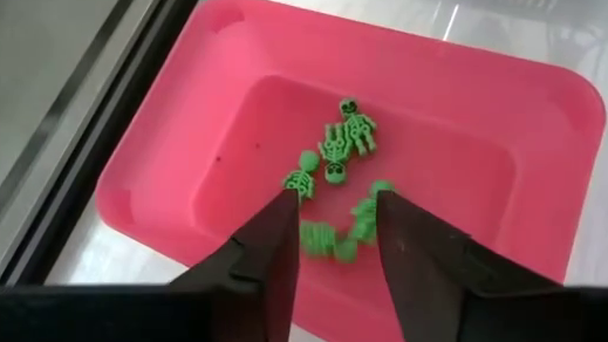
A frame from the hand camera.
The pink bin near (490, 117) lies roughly 117 mm from the fingertips.
